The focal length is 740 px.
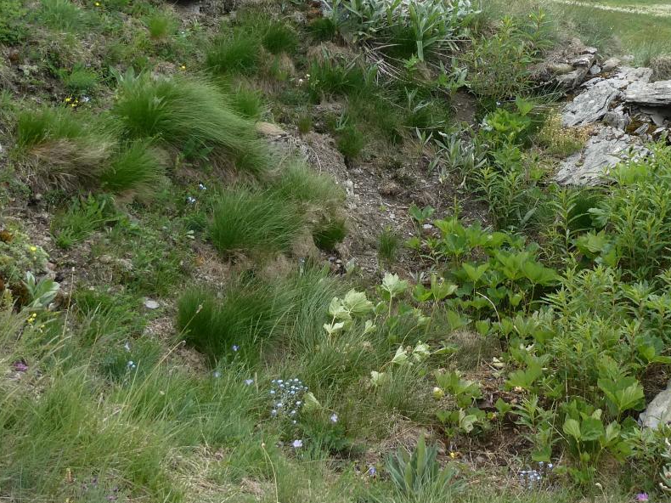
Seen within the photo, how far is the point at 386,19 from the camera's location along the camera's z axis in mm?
7972

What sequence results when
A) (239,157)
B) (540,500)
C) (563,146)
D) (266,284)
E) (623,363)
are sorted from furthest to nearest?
(563,146)
(239,157)
(266,284)
(623,363)
(540,500)

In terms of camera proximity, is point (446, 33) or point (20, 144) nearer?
point (20, 144)

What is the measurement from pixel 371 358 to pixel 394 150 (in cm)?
324

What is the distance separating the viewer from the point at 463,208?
696 centimetres

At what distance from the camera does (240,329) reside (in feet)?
15.2

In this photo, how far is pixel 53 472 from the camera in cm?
287

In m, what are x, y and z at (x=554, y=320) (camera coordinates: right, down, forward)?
(1.47, 0.46, 4.80)

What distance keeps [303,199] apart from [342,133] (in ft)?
4.48

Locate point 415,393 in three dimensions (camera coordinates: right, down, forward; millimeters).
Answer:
(489, 823, 4328)

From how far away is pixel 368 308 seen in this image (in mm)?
4620

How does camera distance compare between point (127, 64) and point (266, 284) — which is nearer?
point (266, 284)

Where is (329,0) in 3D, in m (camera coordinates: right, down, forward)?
(-0.03, -2.74, 8.10)

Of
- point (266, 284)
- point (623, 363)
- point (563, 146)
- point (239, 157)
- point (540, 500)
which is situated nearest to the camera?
point (540, 500)

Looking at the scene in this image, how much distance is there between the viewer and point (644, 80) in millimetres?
7871

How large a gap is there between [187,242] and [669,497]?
3.40 meters

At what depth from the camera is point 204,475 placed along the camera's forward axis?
3243 mm

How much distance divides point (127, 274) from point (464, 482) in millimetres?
2435

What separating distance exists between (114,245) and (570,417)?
2978 mm

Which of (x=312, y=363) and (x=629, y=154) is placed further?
(x=629, y=154)

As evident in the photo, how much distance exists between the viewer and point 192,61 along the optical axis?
6.93 meters

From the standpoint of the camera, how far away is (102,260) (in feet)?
15.9

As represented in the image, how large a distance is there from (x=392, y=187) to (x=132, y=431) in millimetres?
4155
